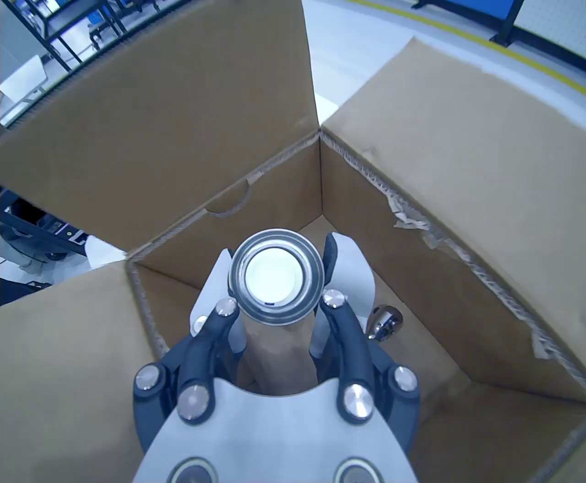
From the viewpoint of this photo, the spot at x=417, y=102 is 0.178 m away.
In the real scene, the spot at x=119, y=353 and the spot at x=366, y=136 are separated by 0.268 m, point to point.
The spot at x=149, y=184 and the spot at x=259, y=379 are 0.258 m apart.
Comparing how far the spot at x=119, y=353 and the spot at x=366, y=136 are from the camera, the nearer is the spot at x=119, y=353.
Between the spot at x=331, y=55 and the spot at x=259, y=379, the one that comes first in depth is the spot at x=259, y=379.
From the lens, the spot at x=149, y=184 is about 0.168 m away.
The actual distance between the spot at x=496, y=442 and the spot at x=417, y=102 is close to 0.279 m.
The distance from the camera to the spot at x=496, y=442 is 0.153 m.
